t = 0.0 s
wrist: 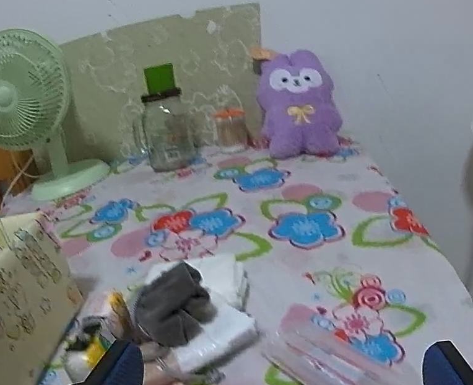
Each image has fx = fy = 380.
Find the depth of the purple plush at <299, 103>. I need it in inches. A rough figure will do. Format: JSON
{"result_in": 25}
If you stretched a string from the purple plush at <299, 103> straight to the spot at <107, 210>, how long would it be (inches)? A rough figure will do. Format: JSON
{"result_in": 14}
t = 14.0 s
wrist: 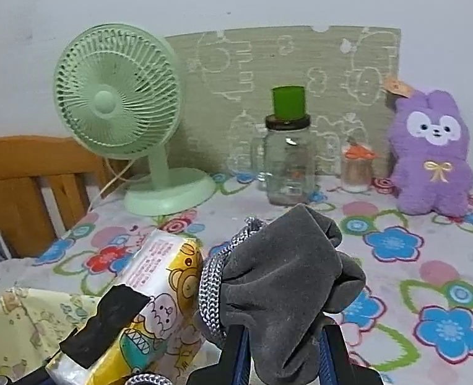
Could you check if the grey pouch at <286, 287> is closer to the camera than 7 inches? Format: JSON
{"result": true}
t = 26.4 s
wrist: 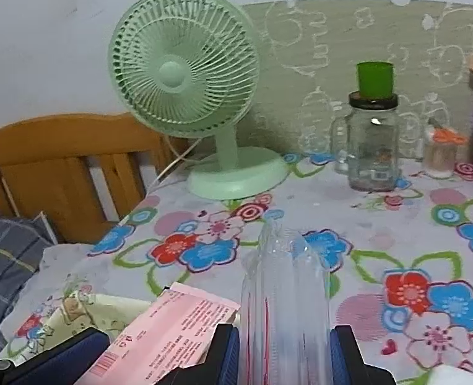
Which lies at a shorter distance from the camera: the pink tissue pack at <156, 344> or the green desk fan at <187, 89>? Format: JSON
{"result": "pink tissue pack"}
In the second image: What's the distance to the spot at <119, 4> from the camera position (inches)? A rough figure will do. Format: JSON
{"result_in": 27}
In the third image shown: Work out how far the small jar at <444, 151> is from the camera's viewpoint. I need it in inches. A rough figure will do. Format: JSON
{"result_in": 21}
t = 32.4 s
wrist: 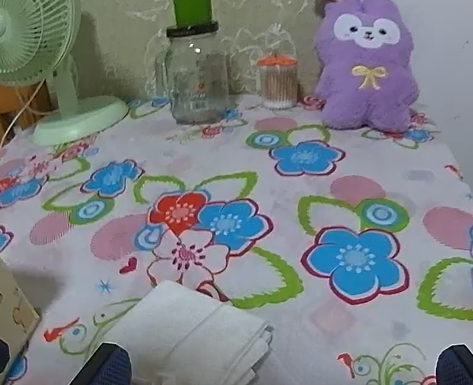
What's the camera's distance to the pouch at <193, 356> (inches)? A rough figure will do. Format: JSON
{"result_in": 7}
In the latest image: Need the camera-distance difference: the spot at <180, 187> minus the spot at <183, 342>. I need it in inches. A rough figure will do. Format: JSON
{"result_in": 8}
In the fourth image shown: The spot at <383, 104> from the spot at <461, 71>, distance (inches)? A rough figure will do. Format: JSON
{"result_in": 9}
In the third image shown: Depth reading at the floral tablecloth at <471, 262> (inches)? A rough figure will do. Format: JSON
{"result_in": 15}
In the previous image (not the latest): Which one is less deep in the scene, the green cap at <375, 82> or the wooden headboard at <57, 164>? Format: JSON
{"result": "green cap"}
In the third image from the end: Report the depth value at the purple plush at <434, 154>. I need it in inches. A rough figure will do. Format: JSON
{"result_in": 21}
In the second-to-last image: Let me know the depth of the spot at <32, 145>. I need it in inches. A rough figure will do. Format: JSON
{"result_in": 37}
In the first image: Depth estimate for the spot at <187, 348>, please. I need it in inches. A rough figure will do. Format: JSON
{"result_in": 9}
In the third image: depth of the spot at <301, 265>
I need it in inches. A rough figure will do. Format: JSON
{"result_in": 6}
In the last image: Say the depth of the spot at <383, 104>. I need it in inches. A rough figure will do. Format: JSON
{"result_in": 18}
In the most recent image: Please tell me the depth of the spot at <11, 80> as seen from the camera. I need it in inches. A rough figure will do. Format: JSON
{"result_in": 19}
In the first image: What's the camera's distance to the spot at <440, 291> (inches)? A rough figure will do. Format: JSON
{"result_in": 11}
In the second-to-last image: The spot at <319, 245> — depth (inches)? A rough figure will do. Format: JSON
{"result_in": 18}
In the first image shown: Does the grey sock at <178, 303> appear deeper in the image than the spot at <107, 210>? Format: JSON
{"result": false}
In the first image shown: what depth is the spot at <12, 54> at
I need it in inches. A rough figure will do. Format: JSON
{"result_in": 21}
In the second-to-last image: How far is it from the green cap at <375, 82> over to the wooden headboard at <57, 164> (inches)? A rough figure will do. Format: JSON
{"result_in": 31}
